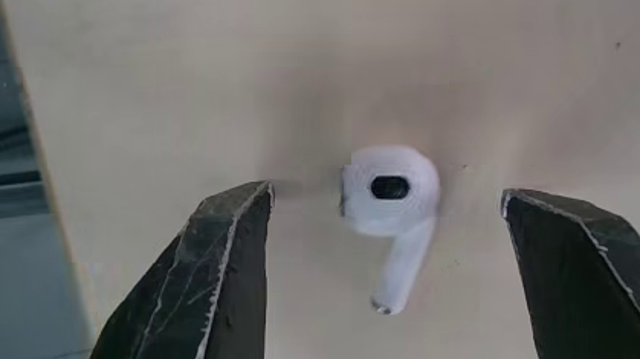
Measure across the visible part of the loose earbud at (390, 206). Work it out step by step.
Actual span: about 3.1 cm
Opposite edges: (390, 145), (390, 313)
Span in pixels = 313 - 145 = 168 px
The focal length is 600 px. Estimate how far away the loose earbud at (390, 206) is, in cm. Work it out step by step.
Depth = focal length * actual span / span in pixels = 600 * 3.1 / 168 = 11.1 cm
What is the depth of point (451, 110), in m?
0.104
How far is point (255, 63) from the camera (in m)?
0.102
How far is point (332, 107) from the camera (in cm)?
10.4
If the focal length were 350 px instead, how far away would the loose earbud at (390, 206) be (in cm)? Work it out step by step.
Depth = focal length * actual span / span in pixels = 350 * 3.1 / 168 = 6.5 cm
